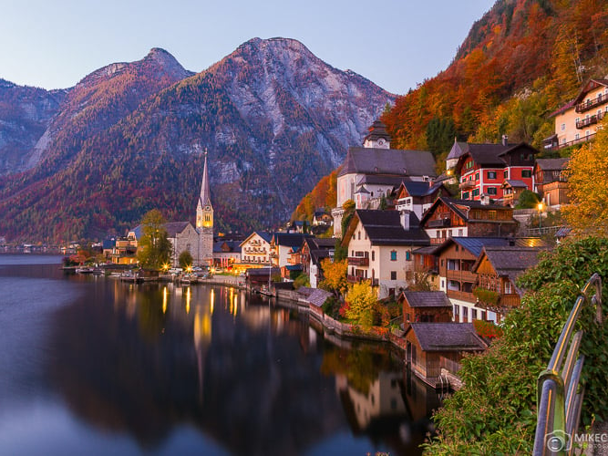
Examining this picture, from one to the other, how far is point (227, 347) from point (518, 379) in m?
34.4

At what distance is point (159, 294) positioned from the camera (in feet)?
238

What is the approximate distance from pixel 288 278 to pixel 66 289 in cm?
4320

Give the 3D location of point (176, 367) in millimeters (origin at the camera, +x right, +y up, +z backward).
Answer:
(-10364, -11293, -32304)

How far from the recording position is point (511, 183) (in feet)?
147

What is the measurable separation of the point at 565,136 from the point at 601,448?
54595mm

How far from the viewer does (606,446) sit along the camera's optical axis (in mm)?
5526

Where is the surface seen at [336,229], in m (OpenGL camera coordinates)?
(5.93, -0.25, -72.50)

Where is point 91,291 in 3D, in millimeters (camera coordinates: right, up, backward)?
(-39935, -11920, -74488)

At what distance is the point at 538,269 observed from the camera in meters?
8.72

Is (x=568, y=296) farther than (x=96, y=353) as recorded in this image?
No

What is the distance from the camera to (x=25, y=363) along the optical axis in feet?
109

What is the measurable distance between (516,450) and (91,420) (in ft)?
80.4

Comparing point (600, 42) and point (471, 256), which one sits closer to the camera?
point (471, 256)

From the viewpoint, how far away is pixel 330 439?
2095cm

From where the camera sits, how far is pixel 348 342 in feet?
121

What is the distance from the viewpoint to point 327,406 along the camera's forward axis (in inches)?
971

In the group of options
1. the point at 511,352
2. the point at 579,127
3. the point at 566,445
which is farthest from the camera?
the point at 579,127

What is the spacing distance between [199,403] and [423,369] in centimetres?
1454

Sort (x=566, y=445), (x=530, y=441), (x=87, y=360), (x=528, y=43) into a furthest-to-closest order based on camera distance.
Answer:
(x=528, y=43) > (x=87, y=360) > (x=530, y=441) > (x=566, y=445)

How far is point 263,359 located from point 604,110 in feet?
144

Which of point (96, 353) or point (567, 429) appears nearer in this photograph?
point (567, 429)

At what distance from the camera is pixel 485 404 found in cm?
759
